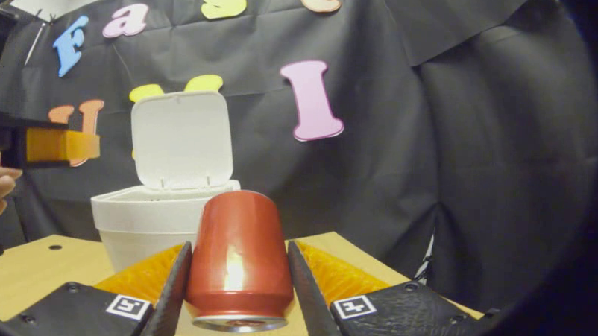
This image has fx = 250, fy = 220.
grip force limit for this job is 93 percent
- How much farther from the viewer is the white bin at [136, 222] than the red pop can at [239, 258] (centimetres)?
- Around 11.2 centimeters
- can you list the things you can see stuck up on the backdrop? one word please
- letters
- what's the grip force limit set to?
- the grip force limit is 93 percent.
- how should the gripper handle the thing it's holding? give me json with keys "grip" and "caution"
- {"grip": "hold it gently but firmly around the sides", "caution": "don't squeeze too hard, thin metal can dent"}
- Depth reading at the point at [68, 211] (centimetres)?
- Around 61.4 centimeters
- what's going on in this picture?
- a gripper is holding a red can over a light wooden table, with an open white bin behind it and colorful letters on a black cloth backdrop.
